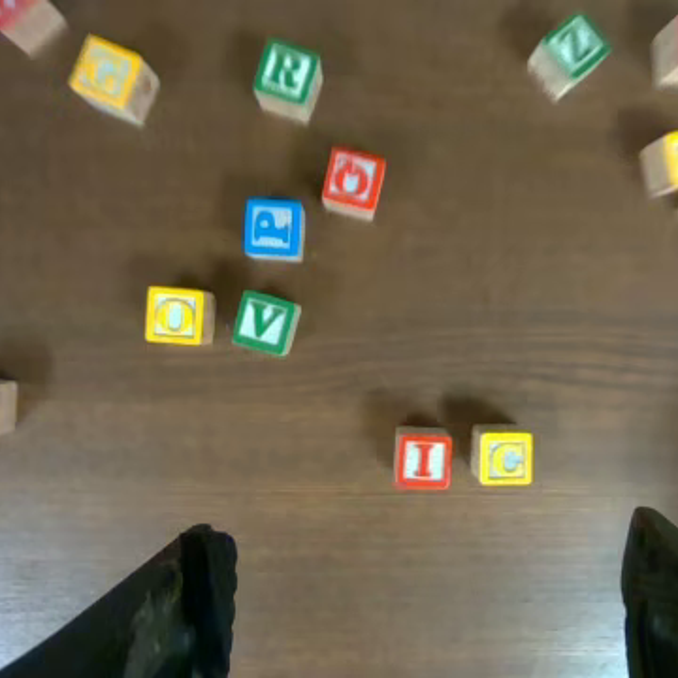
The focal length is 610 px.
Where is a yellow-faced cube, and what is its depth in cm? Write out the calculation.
Location: (177, 307)
Endpoints: (147, 314), (213, 319)
Span in pixels = sqrt((213 - 147)**2 + (319 - 314)**2) = 66 px
True span ~ 3.5 cm
Distance = focal length * true span / span in pixels = 610 * 3.5 / 66 = 32.3 cm
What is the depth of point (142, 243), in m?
0.365
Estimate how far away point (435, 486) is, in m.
0.352
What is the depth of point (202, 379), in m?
0.370
